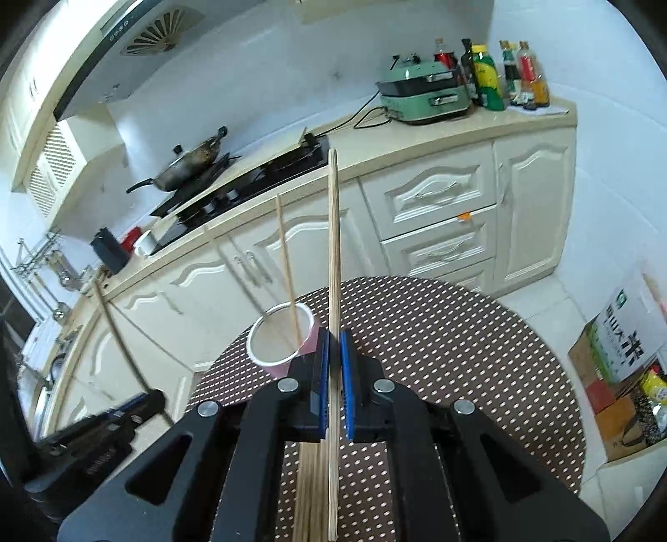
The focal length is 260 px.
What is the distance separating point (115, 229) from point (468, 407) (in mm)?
1932

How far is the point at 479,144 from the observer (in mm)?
553

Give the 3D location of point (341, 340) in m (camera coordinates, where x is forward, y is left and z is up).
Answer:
(0.113, -0.004, -0.031)

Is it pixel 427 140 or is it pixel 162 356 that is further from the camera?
pixel 162 356

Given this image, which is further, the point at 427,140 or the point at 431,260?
the point at 431,260

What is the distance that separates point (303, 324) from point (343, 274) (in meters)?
0.57

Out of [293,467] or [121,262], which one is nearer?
[293,467]

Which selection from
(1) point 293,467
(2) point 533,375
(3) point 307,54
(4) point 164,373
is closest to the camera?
(2) point 533,375

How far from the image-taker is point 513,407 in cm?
19.4

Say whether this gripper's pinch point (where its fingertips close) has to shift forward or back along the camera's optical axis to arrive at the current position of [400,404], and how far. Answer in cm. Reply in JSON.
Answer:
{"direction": "back", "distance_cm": 6.0}

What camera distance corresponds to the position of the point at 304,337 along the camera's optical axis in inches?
10.77

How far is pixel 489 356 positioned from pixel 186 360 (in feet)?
4.63

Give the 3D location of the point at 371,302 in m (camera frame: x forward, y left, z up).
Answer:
(0.385, -0.058, -0.046)

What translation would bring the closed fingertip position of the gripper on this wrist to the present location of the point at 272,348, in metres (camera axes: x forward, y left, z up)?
(0.152, 0.071, -0.052)

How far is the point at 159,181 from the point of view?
0.76 m

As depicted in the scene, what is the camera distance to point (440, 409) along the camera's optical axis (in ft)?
0.23

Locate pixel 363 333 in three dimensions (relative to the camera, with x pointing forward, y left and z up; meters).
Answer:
(0.348, -0.042, -0.086)

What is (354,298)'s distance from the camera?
402 mm

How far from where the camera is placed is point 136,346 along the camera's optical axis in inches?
37.63

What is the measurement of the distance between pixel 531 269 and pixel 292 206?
1018 mm

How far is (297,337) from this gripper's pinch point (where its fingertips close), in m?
0.17

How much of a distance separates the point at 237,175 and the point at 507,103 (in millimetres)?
961

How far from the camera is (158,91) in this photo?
2.557 ft

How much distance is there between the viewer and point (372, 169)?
604mm

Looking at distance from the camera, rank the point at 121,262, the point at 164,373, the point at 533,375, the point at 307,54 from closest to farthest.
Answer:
1. the point at 533,375
2. the point at 307,54
3. the point at 121,262
4. the point at 164,373

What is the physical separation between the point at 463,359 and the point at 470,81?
92.2 centimetres

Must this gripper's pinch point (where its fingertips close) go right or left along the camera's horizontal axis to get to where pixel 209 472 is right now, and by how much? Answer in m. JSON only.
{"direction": "left", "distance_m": 0.034}
